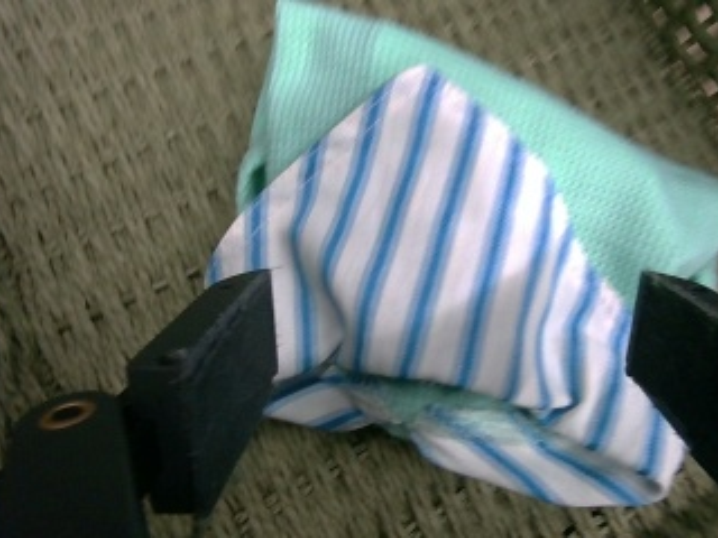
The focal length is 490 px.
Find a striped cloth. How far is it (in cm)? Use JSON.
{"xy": [454, 319], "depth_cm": 14.2}
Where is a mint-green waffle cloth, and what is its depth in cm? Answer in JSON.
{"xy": [656, 214], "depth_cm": 15.7}
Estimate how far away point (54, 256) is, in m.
0.159
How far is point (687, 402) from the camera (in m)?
0.080
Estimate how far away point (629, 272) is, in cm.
15.6
